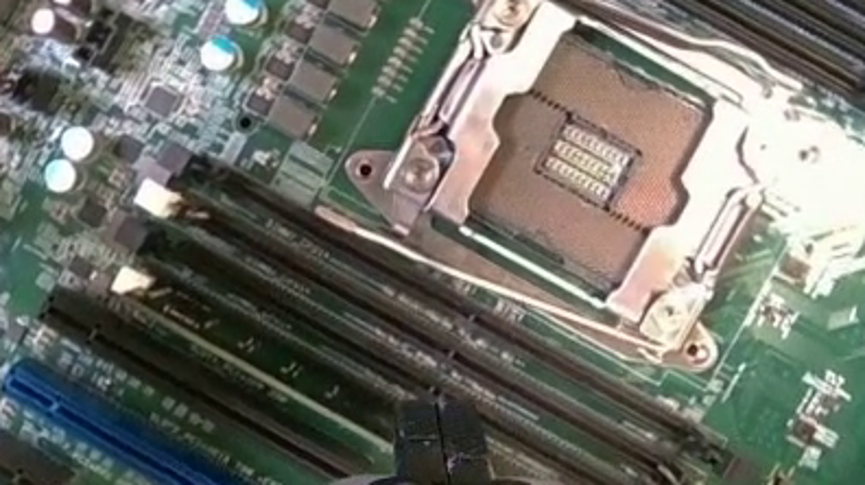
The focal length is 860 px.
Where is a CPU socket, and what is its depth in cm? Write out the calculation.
Position in the image: (579, 162)
Edge pixels: (431, 96), (746, 228)
Span in the image = sqrt((746 - 431)**2 + (228 - 96)**2) = 342 px
Physical span ~ 8.2 cm
Distance = focal length * physical span / span in the image = 860 * 8.2 / 342 = 20.6 cm
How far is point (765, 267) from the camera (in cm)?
21.1
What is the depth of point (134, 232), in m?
0.20
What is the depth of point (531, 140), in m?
0.21
